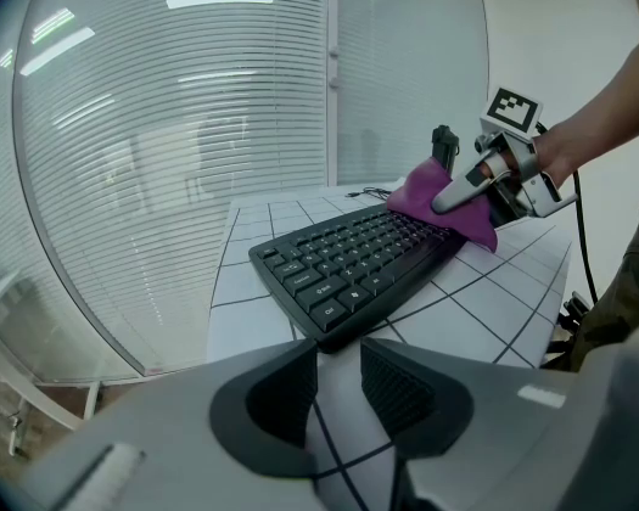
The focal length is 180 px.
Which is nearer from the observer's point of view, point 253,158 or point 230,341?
point 230,341

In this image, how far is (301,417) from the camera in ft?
0.259

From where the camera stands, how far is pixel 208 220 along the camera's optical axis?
542 millimetres

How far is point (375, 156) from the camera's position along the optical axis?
2.073 ft

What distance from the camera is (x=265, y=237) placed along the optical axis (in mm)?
271

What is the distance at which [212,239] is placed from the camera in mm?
573

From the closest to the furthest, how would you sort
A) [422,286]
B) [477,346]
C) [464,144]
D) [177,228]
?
[477,346]
[422,286]
[177,228]
[464,144]

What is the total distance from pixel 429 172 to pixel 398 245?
0.118 m

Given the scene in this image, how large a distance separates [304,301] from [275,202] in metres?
0.365

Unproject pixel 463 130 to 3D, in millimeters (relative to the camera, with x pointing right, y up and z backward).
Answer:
(762, 679, -694)

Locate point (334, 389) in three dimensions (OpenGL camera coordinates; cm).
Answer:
(0.7, -7.8, -9.3)

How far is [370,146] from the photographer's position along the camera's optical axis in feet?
1.987

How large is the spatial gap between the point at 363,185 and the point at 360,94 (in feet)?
1.081

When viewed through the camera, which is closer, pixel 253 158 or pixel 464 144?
pixel 253 158

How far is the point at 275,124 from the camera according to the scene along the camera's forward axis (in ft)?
1.548

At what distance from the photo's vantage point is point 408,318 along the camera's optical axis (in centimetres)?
13.2

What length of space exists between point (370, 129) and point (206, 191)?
1.950 ft

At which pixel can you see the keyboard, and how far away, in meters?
[358, 259], 0.169 meters

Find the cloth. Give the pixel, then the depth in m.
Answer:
(474, 222), 0.188 m
